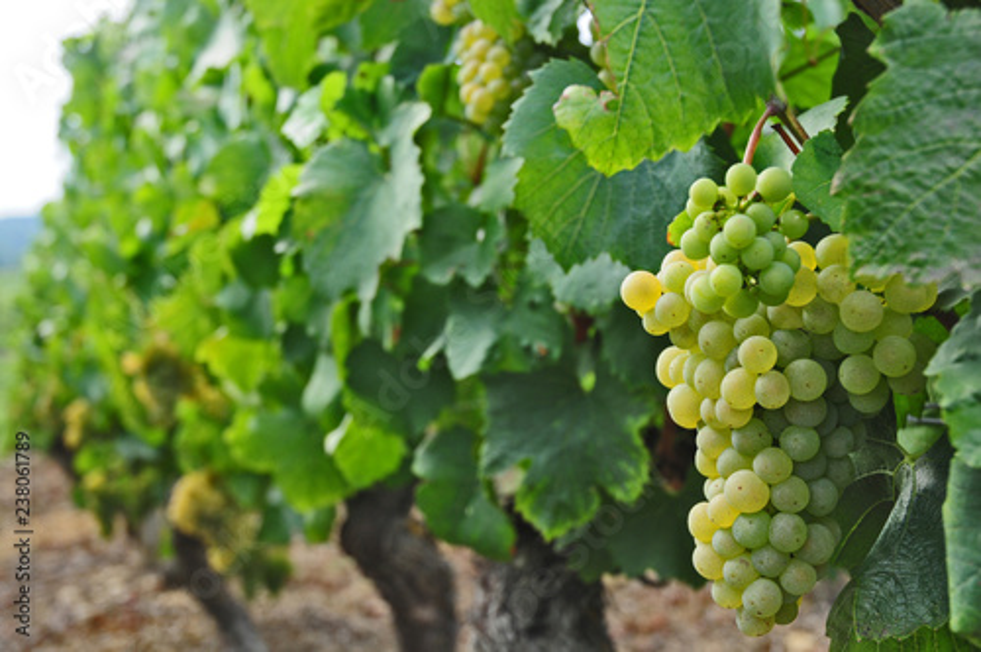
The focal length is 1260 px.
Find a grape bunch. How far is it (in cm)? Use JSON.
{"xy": [774, 380], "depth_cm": 50.6}
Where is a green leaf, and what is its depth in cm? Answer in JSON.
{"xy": [587, 191], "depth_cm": 63.2}
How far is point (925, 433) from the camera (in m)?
0.534
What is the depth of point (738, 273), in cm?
49.3
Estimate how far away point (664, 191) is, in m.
0.624
